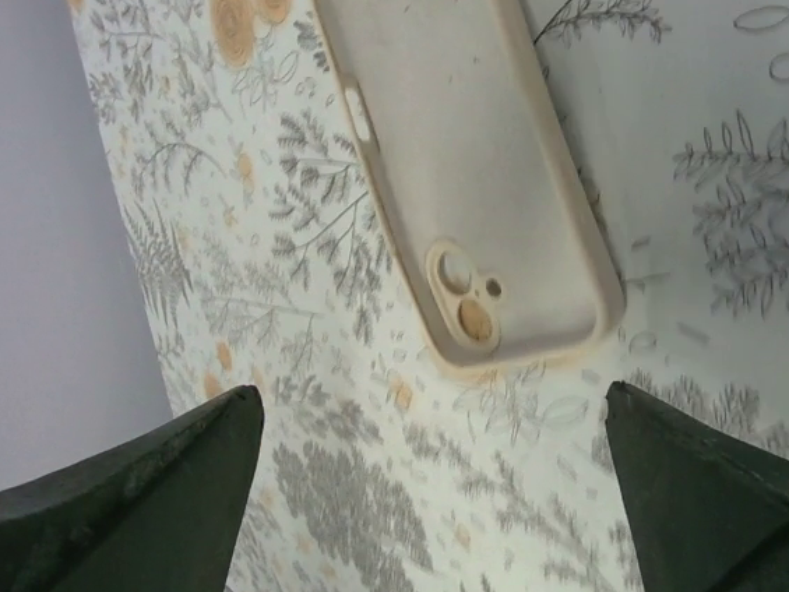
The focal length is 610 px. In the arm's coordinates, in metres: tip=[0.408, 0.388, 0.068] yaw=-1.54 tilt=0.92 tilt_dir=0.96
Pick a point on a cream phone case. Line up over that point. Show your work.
Cream phone case: pixel (497, 246)
Going straight down, the gripper lands at: (555, 341)
Offset right in the image ≈ -0.025 m
Offset up in the image ≈ 0.025 m
Image right, in the arm's axes = (cos(yaw), sin(yaw)) = (cos(-1.54), sin(-1.54)) = (0.031, -1.000)
Image up, in the arm's axes = (-sin(yaw), cos(yaw)) = (1.000, 0.031)
Move = offset right · image right + offset up · image up = -0.025 · (0.031, -1.000) + 0.025 · (1.000, 0.031) = (0.024, 0.026) m
Goal = tip + move = (0.408, 0.388) + (0.024, 0.026) = (0.432, 0.414) m
Length of the move = √(0.024² + 0.026²) = 0.035 m
Lined up before moving (within 0.02 m)? 0.035 ≥ 0.02, so no
